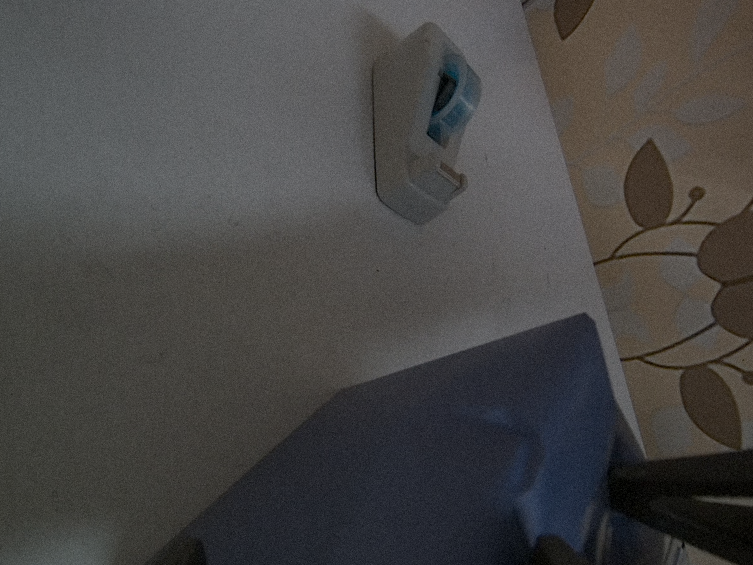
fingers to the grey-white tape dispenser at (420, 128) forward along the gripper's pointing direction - 9.3in.
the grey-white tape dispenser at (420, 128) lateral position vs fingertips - 1.3in to the right.
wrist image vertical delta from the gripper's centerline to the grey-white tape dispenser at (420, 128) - 2.6in up.
